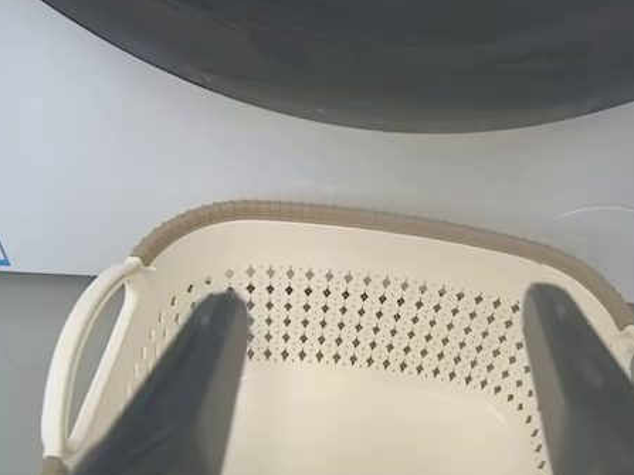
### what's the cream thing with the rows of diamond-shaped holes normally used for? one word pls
Storage

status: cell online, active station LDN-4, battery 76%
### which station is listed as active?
The active station is LDN-4.

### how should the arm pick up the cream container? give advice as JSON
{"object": "cream container", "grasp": "close on the rim or a side handle", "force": "moderate, avoid bending the plastic", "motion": "lift slowly and keep it level"}

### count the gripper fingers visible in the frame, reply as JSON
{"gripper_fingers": 2}

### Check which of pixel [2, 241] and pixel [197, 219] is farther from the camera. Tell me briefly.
Pixel [2, 241].

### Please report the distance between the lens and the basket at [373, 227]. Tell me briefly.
Around 16.1 inches.

